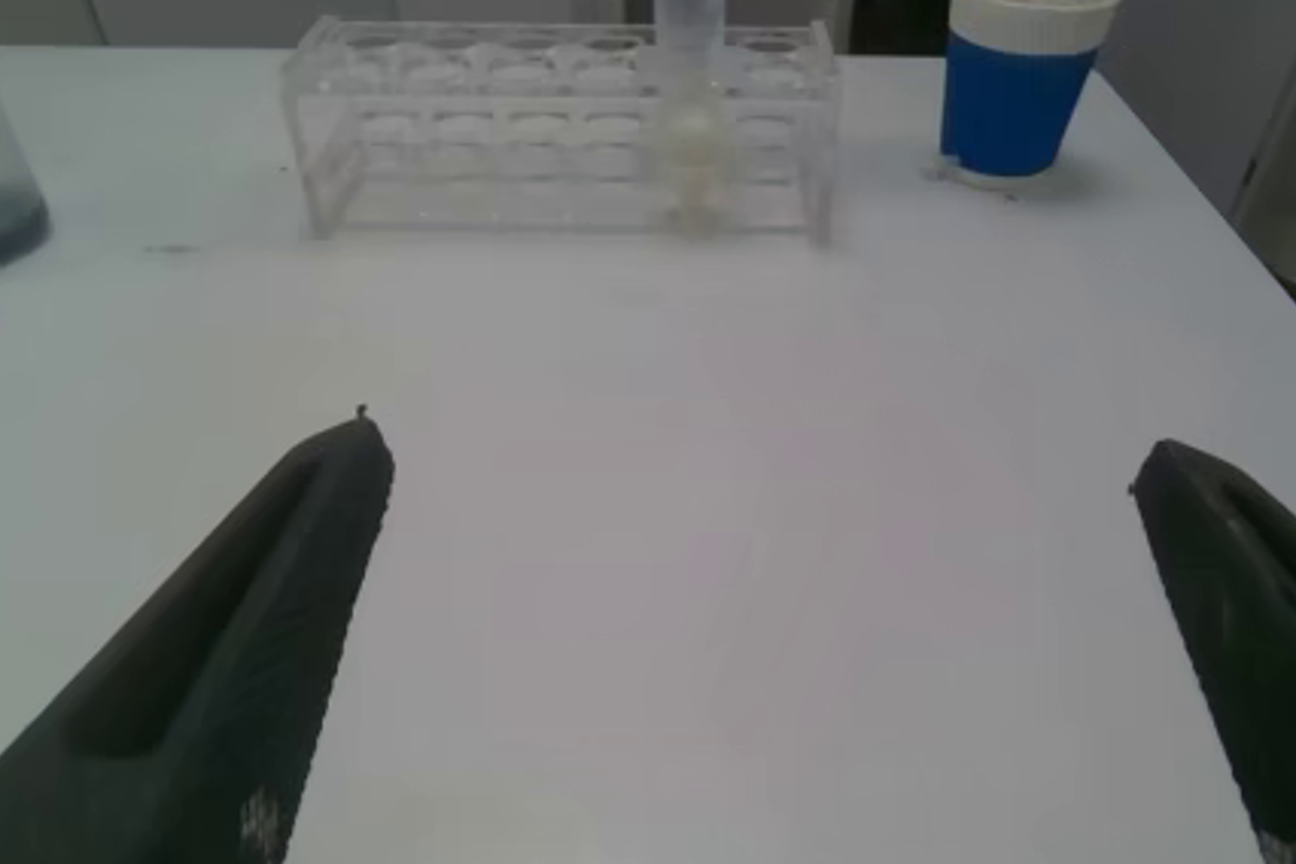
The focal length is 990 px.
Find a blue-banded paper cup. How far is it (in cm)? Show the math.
Location: (1029, 7)
Opposite edges: (948, 69), (1085, 77)
Apparent size = sqrt((1085 - 948)^2 + (77 - 69)^2) = 137 px
Actual size ≈ 6.2 cm
Distance = focal length * actual size / apparent size = 990 * 6.2 / 137 = 44.8 cm
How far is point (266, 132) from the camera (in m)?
0.535
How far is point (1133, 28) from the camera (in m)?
1.453
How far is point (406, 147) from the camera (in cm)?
47.2
